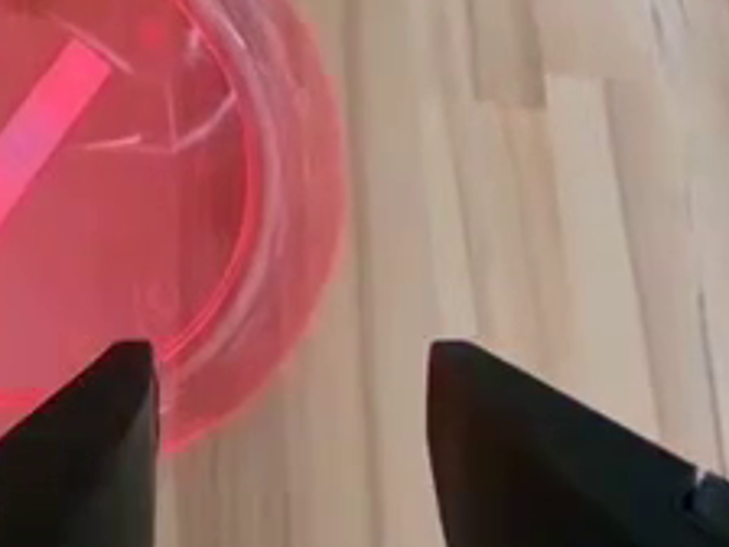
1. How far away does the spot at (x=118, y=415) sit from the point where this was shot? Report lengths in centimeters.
The depth is 8.5 centimeters.
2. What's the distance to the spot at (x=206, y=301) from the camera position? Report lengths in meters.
I'd say 0.249 meters.
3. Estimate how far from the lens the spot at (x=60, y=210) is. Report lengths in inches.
Roughly 9.3 inches from the viewpoint.
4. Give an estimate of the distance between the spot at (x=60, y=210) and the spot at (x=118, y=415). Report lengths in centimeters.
Around 16.2 centimeters.
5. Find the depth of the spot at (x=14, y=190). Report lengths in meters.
Depth: 0.232 meters.
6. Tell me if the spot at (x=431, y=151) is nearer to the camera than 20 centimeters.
No.
